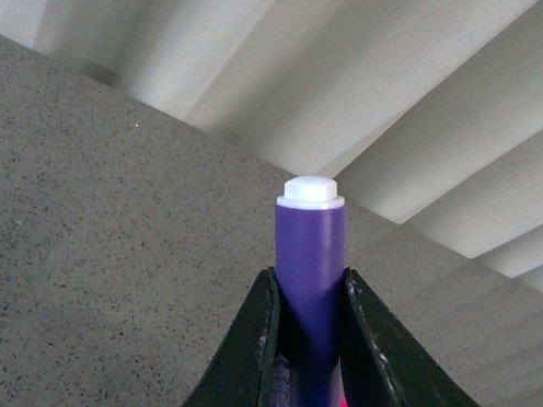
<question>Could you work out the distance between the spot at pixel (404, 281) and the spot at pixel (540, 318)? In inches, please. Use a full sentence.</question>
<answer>From the spot at pixel (404, 281) to the spot at pixel (540, 318) it is 13.1 in.</answer>
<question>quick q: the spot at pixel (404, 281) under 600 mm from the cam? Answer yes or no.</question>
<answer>yes</answer>
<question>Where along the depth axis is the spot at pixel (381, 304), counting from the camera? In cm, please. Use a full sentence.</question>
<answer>Along the camera's viewing axis, the spot at pixel (381, 304) is 8.6 cm out.</answer>
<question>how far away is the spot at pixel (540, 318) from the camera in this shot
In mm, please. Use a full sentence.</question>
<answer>Looking through the camera, the spot at pixel (540, 318) is about 674 mm away.</answer>
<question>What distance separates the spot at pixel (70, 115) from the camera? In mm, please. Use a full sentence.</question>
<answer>The distance between the lens and the spot at pixel (70, 115) is 329 mm.</answer>
